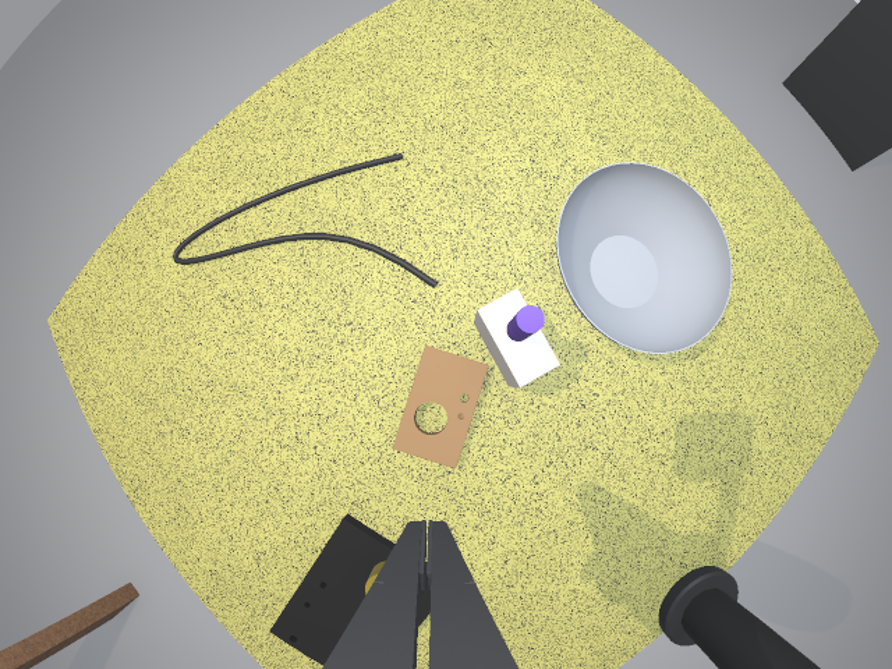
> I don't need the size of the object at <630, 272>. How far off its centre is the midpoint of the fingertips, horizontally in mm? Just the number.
216
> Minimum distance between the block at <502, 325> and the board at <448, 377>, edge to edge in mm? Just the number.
7
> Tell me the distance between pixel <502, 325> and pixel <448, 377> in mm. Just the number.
75
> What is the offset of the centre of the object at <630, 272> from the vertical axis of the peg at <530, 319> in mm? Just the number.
126
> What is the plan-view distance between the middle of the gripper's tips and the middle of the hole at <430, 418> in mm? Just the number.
22
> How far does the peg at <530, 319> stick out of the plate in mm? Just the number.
50
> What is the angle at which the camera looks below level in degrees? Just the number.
83
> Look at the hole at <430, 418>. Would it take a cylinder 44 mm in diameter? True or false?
false
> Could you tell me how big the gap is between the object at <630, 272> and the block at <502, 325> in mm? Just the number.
33
